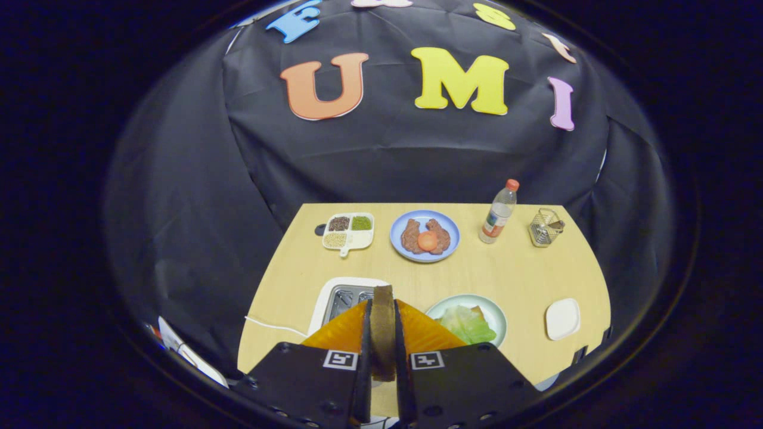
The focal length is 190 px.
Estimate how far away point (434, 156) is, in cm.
69.4
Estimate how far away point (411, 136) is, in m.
0.65
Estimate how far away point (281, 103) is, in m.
0.50
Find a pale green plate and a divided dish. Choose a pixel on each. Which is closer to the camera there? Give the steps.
Pale green plate: pixel (490, 307), depth ≈ 35.3 cm
Divided dish: pixel (348, 231), depth ≈ 59.0 cm
Comparison: 35.3 < 59.0
Answer: pale green plate
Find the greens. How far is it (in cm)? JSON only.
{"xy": [467, 325], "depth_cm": 32.3}
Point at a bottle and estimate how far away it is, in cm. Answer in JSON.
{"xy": [499, 213], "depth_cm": 45.2}
